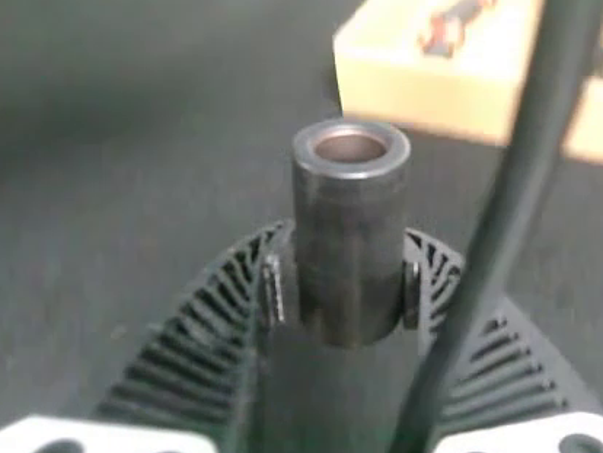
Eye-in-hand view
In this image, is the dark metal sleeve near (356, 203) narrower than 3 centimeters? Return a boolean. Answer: true
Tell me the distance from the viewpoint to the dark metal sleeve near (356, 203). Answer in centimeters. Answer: Around 10.7 centimeters.
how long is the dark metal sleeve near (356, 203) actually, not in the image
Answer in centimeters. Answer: Maybe 4.1 centimeters.
